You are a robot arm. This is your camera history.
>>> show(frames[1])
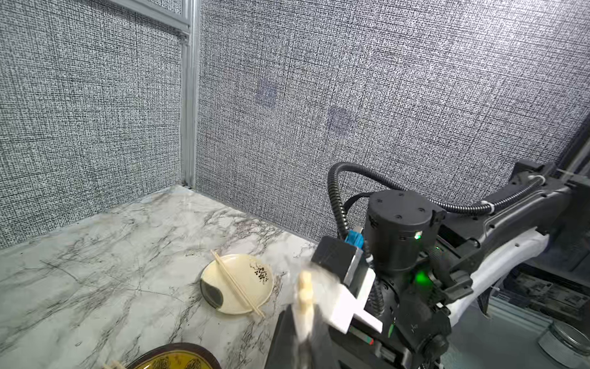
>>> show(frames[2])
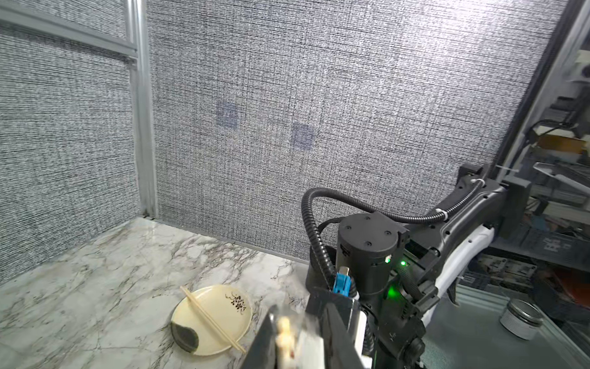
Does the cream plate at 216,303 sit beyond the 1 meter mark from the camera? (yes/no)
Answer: no
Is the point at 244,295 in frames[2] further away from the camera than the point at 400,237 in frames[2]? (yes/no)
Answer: yes
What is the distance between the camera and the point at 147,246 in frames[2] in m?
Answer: 0.591 meters
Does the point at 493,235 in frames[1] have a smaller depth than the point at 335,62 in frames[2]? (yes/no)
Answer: yes
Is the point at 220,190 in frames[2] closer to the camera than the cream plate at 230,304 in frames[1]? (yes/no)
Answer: no
